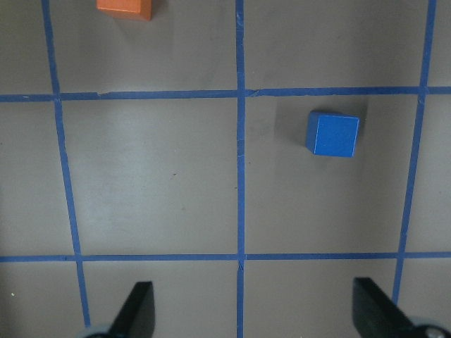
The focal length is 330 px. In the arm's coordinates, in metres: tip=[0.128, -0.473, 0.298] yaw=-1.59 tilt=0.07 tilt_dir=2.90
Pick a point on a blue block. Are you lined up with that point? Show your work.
Blue block: at (331, 130)
Where the gripper would land: (239, 171)
Offset right in the image ≈ 0.112 m
Offset up in the image ≈ 0.057 m
Image right, in the arm's axes = (cos(yaw), sin(yaw)) = (cos(-1.59), sin(-1.59)) = (-0.019, -1.000)
Image up, in the arm's axes = (-sin(yaw), cos(yaw)) = (1.000, -0.019)
Move = offset right * image right + offset up * image up = 0.112 * (-0.019, -1.000) + 0.057 * (1.000, -0.019) = (0.055, -0.113) m
Goal = tip + move = (0.128, -0.473) + (0.055, -0.113) = (0.183, -0.586) m
Length of the move = sqrt(0.055^2 + (-0.113)^2) = 0.126 m
Lined up (within 0.02 m)? 0.126 >= 0.02, so no
